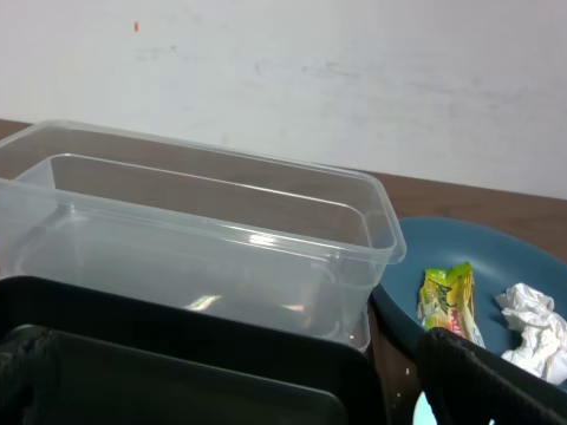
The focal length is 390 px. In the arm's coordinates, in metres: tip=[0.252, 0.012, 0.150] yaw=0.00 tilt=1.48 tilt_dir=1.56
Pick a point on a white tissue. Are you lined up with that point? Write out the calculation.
White tissue: pixel (548, 355)
Where the gripper would land, going straight down: below the picture
Gap right in the picture ≈ 0.260 m
Gap up in the picture ≈ 0.130 m
Picture right, in the arm's axes = (cos(yaw), sin(yaw)) = (cos(0.00), sin(0.00)) = (1.000, 0.000)
Picture up, in the arm's axes = (-sin(yaw), cos(yaw)) = (0.000, 1.000)
Move = gap right × picture right + gap up × picture up = 0.260 × (1.000, 0.000) + 0.130 × (0.000, 1.000) = (0.260, 0.130) m
Goal = tip + move = (0.252, 0.012) + (0.260, 0.130) = (0.512, 0.142) m
Length of the move = √(0.260² + 0.130²) = 0.291 m
Lined up (within 0.02 m)? 0.291 ≥ 0.02, so no
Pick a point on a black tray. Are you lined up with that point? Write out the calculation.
Black tray: pixel (160, 361)
Where the gripper would land, going straight down: below the picture
Gap right in the picture ≈ -0.035 m
Gap up in the picture ≈ 0.113 m
Picture right, in the arm's axes = (cos(yaw), sin(yaw)) = (cos(0.00), sin(0.00)) = (1.000, 0.000)
Picture up, in the arm's axes = (-sin(yaw), cos(yaw)) = (0.000, 1.000)
Move = gap right × picture right + gap up × picture up = -0.035 × (1.000, 0.000) + 0.113 × (0.000, 1.000) = (-0.035, 0.113) m
Goal = tip + move = (0.252, 0.012) + (-0.035, 0.113) = (0.217, 0.125) m
Length of the move = √((-0.035)² + 0.113²) = 0.118 m
Lined up (within 0.02 m)? 0.118 ≥ 0.02, so no
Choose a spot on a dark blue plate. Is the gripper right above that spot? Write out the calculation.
Dark blue plate: pixel (445, 241)
Where the gripper would land, going straight down: below the picture
Gap right in the picture ≈ 0.237 m
Gap up in the picture ≈ 0.266 m
Picture right, in the arm's axes = (cos(yaw), sin(yaw)) = (cos(0.00), sin(0.00)) = (1.000, 0.000)
Picture up, in the arm's axes = (-sin(yaw), cos(yaw)) = (0.000, 1.000)
Move = gap right × picture right + gap up × picture up = 0.237 × (1.000, 0.000) + 0.266 × (0.000, 1.000) = (0.237, 0.266) m
Goal = tip + move = (0.252, 0.012) + (0.237, 0.266) = (0.489, 0.278) m
Length of the move = √(0.237² + 0.266²) = 0.356 m
Lined up (within 0.02 m)? 0.356 ≥ 0.02, so no
